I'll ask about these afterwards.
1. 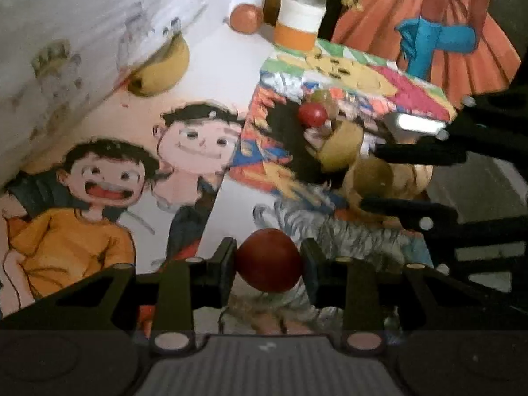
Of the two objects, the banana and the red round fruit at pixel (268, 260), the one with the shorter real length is the red round fruit.
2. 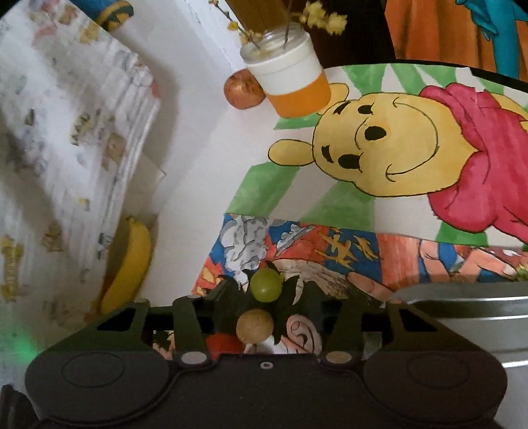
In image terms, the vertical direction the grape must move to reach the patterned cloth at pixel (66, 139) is up.
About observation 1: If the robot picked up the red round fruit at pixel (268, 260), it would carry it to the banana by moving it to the left in the frame.
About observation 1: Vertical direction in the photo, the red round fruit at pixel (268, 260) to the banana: up.
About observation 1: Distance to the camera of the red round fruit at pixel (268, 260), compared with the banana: closer.
